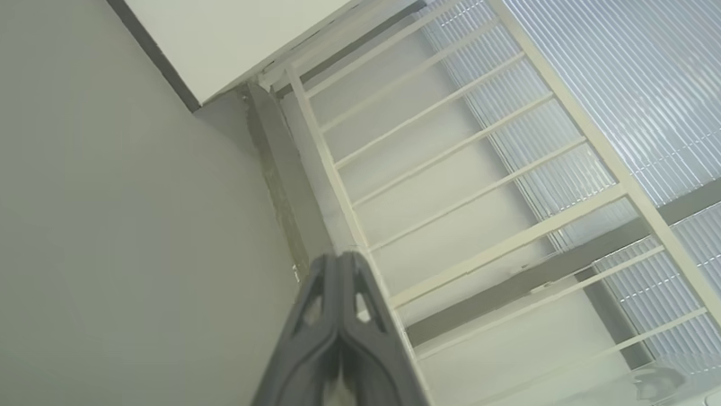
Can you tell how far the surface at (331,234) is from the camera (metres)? The surface at (331,234) lies at roughly 1.344 metres from the camera.
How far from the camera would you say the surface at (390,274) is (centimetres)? The surface at (390,274) sits 122.3 centimetres from the camera.
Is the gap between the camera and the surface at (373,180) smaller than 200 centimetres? Yep.
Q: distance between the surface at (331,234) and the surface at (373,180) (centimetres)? The distance of the surface at (331,234) from the surface at (373,180) is about 21.2 centimetres.
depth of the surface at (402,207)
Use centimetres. From where the picture was taken, the surface at (402,207) is about 124.4 centimetres away.
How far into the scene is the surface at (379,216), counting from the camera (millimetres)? From the lens, the surface at (379,216) is about 1268 millimetres away.
